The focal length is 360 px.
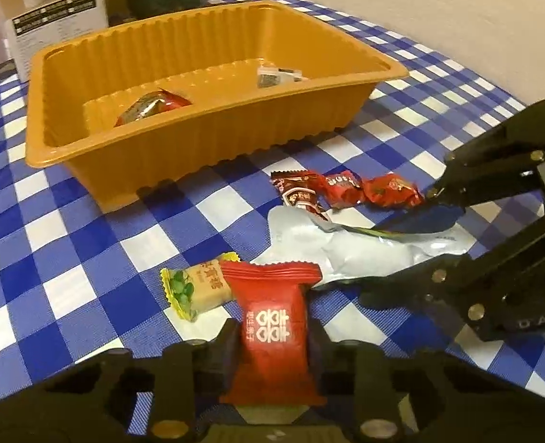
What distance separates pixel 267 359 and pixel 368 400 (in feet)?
0.247

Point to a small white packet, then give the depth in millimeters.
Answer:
(277, 75), 310 millimeters

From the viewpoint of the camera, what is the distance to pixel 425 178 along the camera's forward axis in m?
0.262

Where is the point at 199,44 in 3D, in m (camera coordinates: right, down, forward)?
(-0.077, -0.188, 0.341)

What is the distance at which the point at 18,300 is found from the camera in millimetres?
164

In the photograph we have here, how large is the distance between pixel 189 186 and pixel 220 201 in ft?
0.088

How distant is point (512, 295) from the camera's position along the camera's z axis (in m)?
0.111

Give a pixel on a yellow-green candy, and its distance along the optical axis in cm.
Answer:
[195,286], 17.4 cm

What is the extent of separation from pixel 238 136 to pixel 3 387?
0.688 feet

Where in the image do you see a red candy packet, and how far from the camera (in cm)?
[272, 329], 14.3 cm

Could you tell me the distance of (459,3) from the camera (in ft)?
1.346

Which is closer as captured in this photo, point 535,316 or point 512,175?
point 535,316

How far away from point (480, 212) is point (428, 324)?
0.388 ft

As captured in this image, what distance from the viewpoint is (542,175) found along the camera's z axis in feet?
0.425

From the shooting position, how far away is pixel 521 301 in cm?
10.6

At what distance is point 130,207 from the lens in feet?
0.727

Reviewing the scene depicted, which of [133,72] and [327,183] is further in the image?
[133,72]

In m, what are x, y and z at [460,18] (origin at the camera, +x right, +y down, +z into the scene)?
(0.283, -0.314, 0.425)

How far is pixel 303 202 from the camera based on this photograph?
0.698ft

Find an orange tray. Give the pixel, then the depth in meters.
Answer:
[207,137], 0.219 meters

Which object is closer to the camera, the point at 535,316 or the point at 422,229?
the point at 535,316
